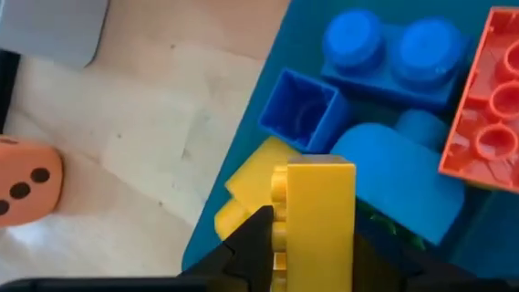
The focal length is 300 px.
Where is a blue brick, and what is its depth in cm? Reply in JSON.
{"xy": [306, 115], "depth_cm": 14.9}
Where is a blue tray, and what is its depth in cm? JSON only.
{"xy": [506, 224], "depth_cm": 11.4}
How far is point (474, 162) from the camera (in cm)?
10.9
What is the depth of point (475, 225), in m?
0.132
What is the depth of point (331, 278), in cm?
8.5
